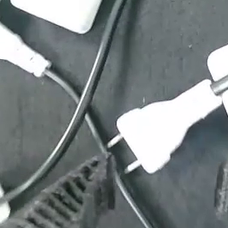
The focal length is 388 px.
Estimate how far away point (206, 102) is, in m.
0.137
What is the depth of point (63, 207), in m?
0.102
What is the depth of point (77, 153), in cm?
17.0
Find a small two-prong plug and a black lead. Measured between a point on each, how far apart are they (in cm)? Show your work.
Small two-prong plug: pixel (158, 134), depth ≈ 14.1 cm
Black lead: pixel (88, 99), depth ≈ 16.0 cm
Gap across the image ≈ 3.1 cm
Depth gap = 16.0 - 14.1 = 1.9 cm
Straight-line distance = √(gap across the image² + depth gap²) = √(3.1² + 1.9²) = 3.6 cm
